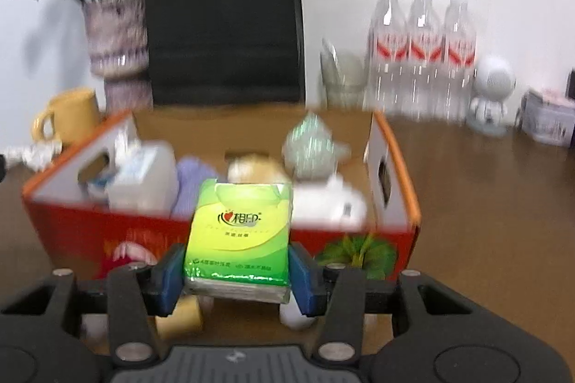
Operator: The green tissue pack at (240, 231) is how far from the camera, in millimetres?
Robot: 146
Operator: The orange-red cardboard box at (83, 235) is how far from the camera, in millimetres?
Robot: 271
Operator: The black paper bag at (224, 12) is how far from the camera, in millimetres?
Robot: 492
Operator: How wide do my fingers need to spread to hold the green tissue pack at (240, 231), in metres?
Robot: 0.042
